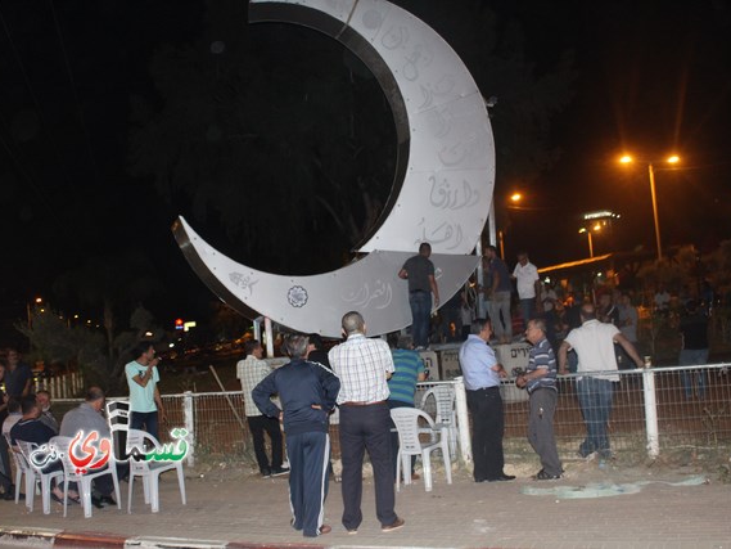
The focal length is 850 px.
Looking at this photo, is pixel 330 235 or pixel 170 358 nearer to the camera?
pixel 330 235

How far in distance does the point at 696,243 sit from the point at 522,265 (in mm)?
38940

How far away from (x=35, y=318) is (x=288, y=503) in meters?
17.4

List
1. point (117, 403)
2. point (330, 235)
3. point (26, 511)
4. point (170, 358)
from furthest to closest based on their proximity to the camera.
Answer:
point (170, 358) → point (330, 235) → point (117, 403) → point (26, 511)

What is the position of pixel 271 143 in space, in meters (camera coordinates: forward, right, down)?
(25.13, -2.78, -3.89)

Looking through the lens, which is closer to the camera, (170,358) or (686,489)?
(686,489)

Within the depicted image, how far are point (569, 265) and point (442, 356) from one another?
2573cm

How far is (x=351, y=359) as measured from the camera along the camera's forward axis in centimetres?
704

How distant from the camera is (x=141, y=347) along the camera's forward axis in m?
10.8

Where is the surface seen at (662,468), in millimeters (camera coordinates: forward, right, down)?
(8584, 3021, 1975)

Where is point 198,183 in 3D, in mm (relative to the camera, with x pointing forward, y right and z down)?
(25809, -5088, -2779)

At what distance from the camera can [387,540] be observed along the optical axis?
684 cm

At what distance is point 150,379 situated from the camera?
34.0 feet

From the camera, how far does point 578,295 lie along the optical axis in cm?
2451

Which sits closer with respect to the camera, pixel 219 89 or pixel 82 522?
pixel 82 522

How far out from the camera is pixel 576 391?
9145mm

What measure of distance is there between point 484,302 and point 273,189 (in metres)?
12.6

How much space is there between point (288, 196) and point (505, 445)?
54.9 feet

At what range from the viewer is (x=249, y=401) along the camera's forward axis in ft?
32.9

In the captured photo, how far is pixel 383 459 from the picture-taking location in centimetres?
694

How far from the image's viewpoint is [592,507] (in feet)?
23.9

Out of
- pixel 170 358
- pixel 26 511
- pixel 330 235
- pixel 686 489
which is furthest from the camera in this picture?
pixel 170 358

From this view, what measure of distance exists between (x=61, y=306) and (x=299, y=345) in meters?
43.9
